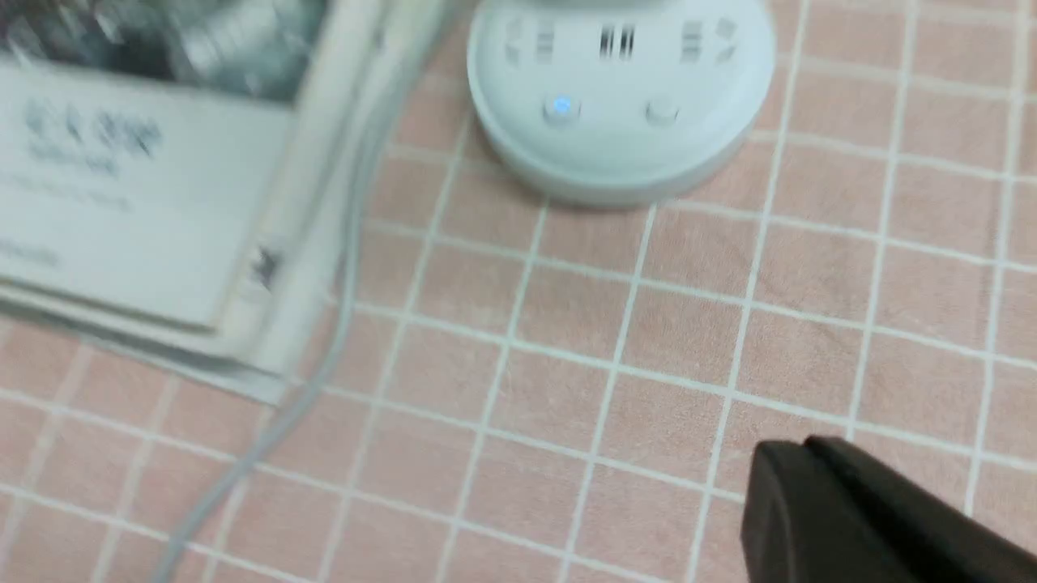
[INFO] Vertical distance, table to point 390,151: 0.0 centimetres.
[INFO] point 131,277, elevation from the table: 3.6 centimetres.
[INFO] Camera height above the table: 31.0 centimetres.
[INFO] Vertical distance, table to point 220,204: 3.4 centimetres.
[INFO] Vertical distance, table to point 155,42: 3.2 centimetres.
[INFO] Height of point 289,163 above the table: 2.8 centimetres.
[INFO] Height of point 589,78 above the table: 2.8 centimetres.
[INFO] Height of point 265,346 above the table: 1.5 centimetres.
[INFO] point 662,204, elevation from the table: 0.0 centimetres.
